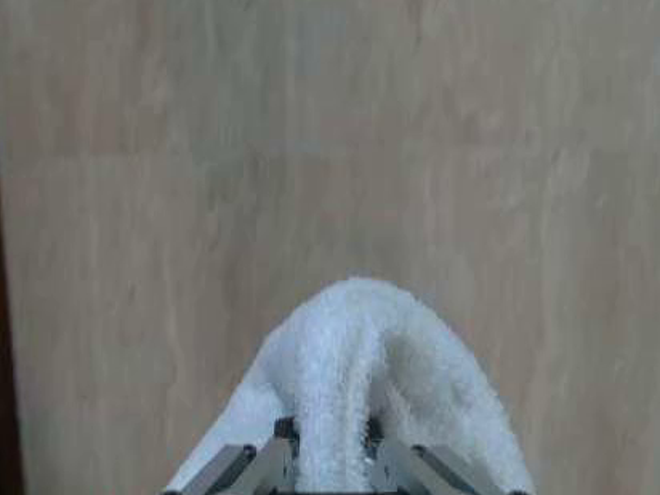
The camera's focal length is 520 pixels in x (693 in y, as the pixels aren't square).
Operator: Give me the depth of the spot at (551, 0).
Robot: 33.3 centimeters.
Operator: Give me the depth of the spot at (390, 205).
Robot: 34.9 centimeters.
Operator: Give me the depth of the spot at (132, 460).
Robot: 36.7 centimeters.
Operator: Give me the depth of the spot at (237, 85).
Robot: 34.4 centimeters.
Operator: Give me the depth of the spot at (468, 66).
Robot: 33.9 centimeters.
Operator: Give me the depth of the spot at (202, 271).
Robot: 35.6 centimeters.
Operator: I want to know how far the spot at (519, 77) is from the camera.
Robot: 33.9 centimeters.
